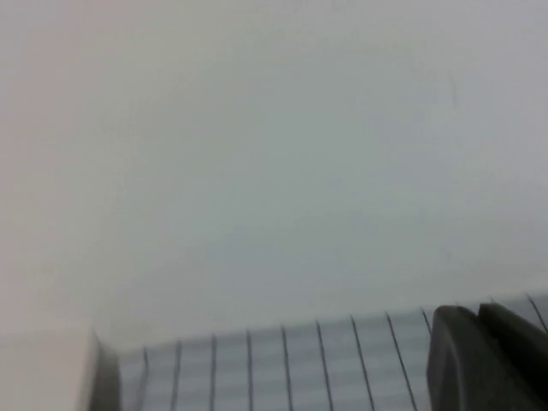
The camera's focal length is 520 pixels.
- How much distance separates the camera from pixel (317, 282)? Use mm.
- About 718 millimetres from the camera.
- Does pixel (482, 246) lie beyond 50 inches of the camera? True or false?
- false
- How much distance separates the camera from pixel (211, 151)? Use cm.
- About 57.4 centimetres from the camera.
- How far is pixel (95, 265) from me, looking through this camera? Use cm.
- Around 66.5 centimetres.
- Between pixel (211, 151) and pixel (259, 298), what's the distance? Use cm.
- approx 24.8 centimetres
